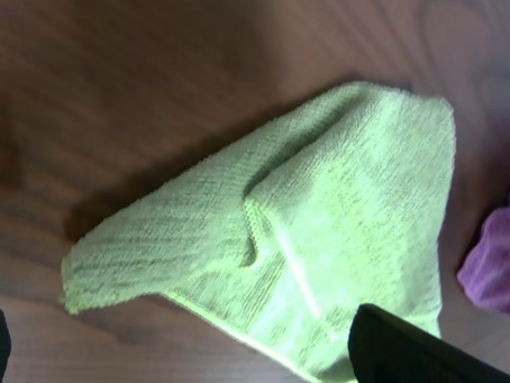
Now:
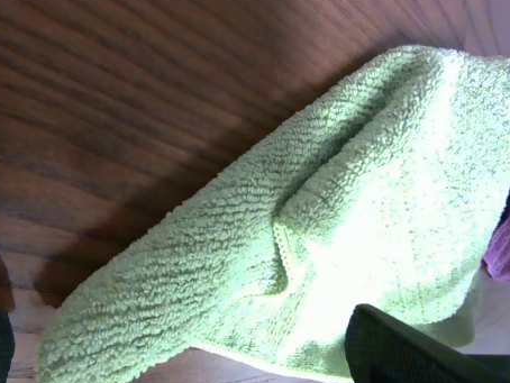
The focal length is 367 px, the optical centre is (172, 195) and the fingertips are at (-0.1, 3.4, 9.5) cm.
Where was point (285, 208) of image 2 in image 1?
[255, 188]
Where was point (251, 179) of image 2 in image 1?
[227, 161]
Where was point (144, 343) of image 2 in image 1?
[140, 267]
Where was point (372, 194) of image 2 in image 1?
[323, 184]
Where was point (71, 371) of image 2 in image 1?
[88, 274]
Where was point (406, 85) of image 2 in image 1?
[353, 109]
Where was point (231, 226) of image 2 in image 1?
[210, 192]
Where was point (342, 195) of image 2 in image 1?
[297, 180]
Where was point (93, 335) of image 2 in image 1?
[105, 252]
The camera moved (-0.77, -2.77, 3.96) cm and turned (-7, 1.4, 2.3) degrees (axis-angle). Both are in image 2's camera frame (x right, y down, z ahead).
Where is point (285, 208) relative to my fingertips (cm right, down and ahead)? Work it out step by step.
Same point in image 1: (255, 188)
Lens distortion: small
Without the rotation = (255, 188) rotated by (7, -1.4, -2.3) degrees = (245, 140)
Disparity in y = 140 - 208 = -68 px
Pixels from centre = 140 - 195 = -55 px
Depth = (focal length * move down - pixels from centre * move ahead) / disparity = (367 * (-2.77) - (-55) * 3.96) / (-68) = (-1016.59 - (-217.8)) / (-68) = -798.79 / (-68) = 11.7 cm
Right of the camera = (x - centre x) * depth / focal length = (285 - 172) * 11.7 / 367 = 3.6 cm
Down from the camera = (y - centre y) * depth / focal length = (208 - 195) * 11.7 / 367 = 0.4 cm
Offset = (right, down, depth) - fingertips = (3.6, 0.4, 11.7) - (-0.1, 3.4, 9.5) = (3.7, -3.0, 2.2) cm
Between the fingers? no
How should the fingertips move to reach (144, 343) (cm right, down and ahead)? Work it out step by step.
Same point in image 1: (140, 267)
Lens distortion: small
Without the rotation = (140, 267) rotated by (7, -1.4, -2.3) degrees = (134, 223)
Disparity in y = 223 - 343 = -120 px
Pixels from centre = 223 - 195 = 28 px
Depth = (focal length * move down - pixels from centre * move ahead) / disparity = (367 * (-2.77) - 28 * 3.96) / (-120) = (-1016.59 - 110.88) / (-120) = -1127.47 / (-120) = 9.4 cm
Right of the camera = (x - centre x) * depth / focal length = (144 - 172) * 9.4 / 367 = -0.7 cm
Down from the camera = (y - centre y) * depth / focal length = (343 - 195) * 9.4 / 367 = 3.8 cm
Offset = (right, down, depth) - fingertips = (-0.7, 3.8, 9.4) - (-0.1, 3.4, 9.5) = (-0.6, 0.4, -0.1) cm
Between the fingers? yes
